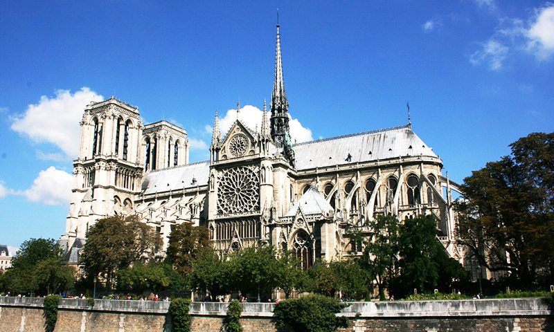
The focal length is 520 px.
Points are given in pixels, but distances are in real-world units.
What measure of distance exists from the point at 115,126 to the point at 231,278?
151ft

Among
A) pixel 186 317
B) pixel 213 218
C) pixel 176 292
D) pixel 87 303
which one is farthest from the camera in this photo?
pixel 213 218

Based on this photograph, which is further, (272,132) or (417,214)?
(272,132)

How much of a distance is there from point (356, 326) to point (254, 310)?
6159 millimetres

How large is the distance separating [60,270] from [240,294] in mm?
23322

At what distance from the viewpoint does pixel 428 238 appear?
1480 inches

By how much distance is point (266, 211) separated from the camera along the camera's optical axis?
5328 centimetres

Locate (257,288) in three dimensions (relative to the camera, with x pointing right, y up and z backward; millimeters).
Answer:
(-1385, -8887, -37656)

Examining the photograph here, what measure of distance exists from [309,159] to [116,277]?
27.3 meters

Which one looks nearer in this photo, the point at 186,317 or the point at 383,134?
the point at 186,317

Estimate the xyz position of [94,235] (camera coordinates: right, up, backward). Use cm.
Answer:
(-1909, -728, -5419)

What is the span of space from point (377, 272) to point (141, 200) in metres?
47.4

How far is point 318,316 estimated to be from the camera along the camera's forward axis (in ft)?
91.9

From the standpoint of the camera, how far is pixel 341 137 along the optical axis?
218 feet

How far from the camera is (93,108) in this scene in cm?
7919

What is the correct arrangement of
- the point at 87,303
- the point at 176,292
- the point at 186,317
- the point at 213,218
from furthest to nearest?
the point at 213,218
the point at 176,292
the point at 87,303
the point at 186,317

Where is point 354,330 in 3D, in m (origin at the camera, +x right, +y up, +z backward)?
(4.17, -8.81, -27.73)

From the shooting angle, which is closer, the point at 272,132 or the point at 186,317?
the point at 186,317

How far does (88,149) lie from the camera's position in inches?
3027

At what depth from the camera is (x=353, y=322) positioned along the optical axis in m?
27.9

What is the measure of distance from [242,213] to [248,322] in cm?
2700

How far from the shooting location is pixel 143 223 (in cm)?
5725

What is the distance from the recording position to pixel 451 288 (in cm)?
3869
